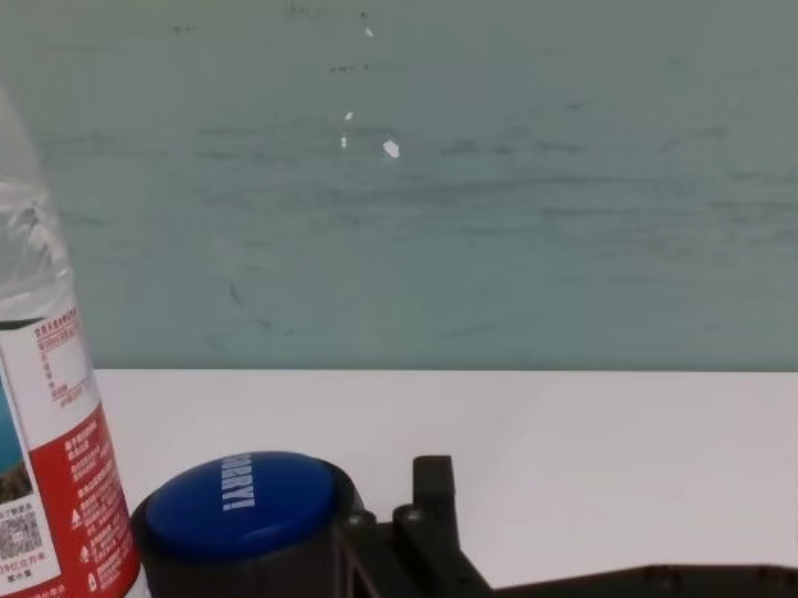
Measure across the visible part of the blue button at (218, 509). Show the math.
Real size ~ 6.3 cm
Edge pixels: (145, 519), (333, 494)
Size in pixels = sqrt((333 - 145)**2 + (519 - 494)**2) = 190 px
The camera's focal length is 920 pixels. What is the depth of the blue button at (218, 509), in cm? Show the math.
Depth = focal length * real size / size in pixels = 920 * 6.3 / 190 = 30.5 cm
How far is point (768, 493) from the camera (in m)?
0.360
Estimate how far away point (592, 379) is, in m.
0.485
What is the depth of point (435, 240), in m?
0.496
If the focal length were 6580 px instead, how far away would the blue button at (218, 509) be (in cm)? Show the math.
Depth = focal length * real size / size in pixels = 6580 * 6.3 / 190 = 218.2 cm
